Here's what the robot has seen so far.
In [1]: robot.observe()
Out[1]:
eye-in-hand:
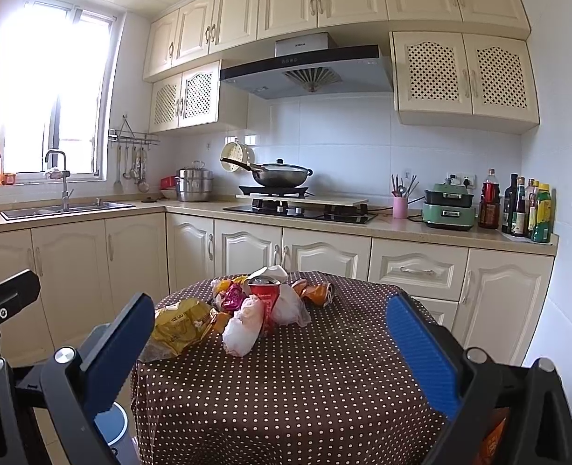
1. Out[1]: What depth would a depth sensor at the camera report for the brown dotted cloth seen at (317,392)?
0.331 metres
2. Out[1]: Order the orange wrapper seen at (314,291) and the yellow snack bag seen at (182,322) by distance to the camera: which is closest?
the yellow snack bag
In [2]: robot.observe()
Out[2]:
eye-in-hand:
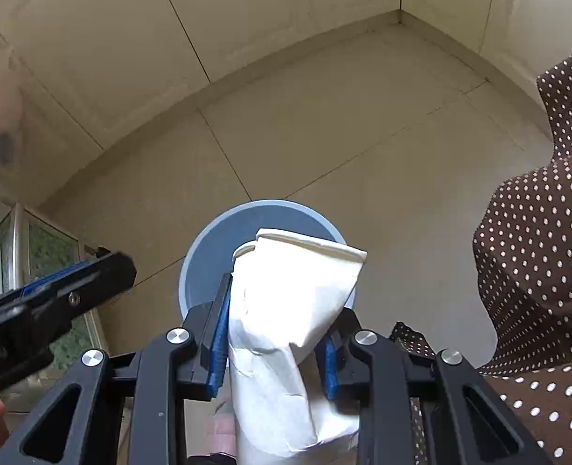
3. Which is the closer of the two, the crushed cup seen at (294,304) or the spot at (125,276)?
the crushed cup seen at (294,304)
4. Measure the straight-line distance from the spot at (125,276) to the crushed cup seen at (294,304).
0.081 metres
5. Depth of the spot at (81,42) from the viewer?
0.485 metres
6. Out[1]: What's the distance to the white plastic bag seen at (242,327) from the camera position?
0.411 metres
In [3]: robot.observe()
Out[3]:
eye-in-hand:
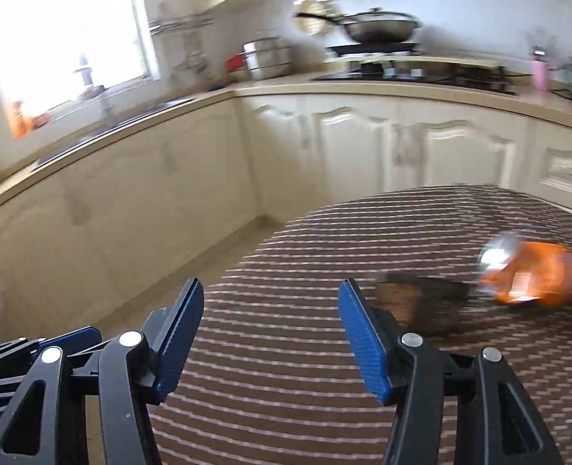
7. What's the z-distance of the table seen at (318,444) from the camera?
0.148 metres
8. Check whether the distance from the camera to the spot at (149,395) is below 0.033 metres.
nope
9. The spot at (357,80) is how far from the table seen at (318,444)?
0.998 metres
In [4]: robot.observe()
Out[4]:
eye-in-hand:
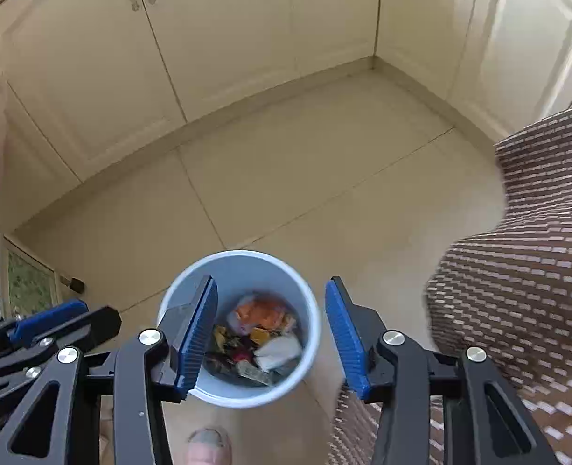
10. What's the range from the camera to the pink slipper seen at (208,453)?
0.458 metres
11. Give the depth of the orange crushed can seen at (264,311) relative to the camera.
0.547 metres
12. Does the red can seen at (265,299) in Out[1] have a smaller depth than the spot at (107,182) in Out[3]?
yep
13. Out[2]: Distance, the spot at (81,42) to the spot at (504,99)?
1.341 metres
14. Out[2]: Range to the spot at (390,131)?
0.743 metres
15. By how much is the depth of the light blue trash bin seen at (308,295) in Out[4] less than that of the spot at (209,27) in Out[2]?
0.252 metres
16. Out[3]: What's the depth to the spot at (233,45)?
1.671 metres
